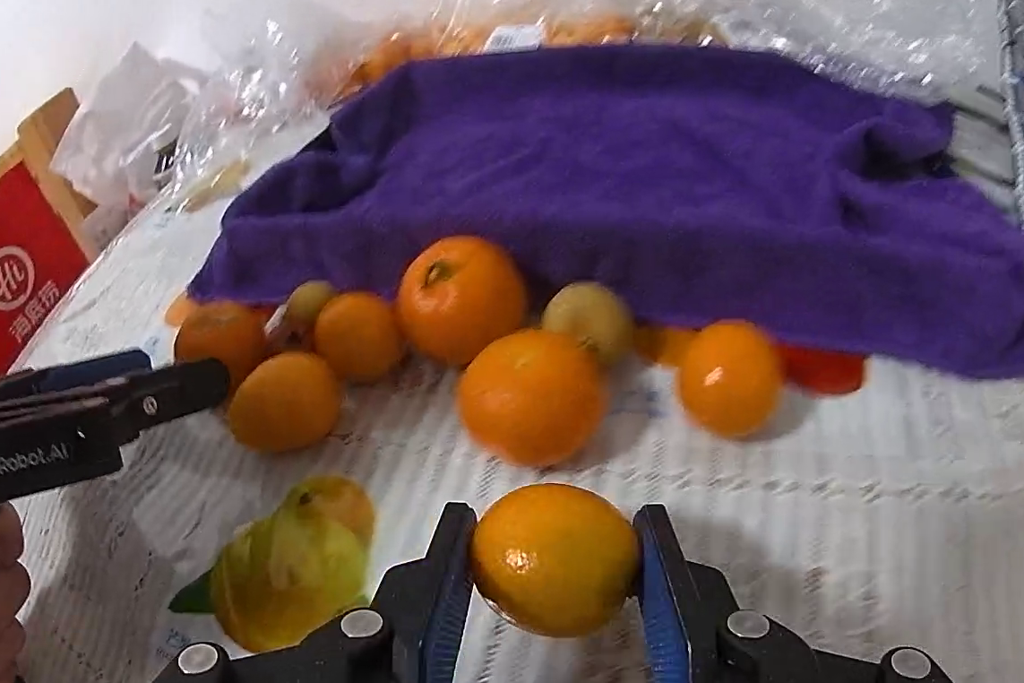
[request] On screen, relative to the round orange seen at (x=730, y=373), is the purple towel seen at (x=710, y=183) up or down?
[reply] Up
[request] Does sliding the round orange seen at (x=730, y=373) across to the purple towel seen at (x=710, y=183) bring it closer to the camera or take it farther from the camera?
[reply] Farther
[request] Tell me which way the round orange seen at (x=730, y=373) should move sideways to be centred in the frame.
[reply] Left
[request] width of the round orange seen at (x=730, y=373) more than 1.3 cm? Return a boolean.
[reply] True
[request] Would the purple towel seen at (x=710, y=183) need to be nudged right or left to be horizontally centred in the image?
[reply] Left
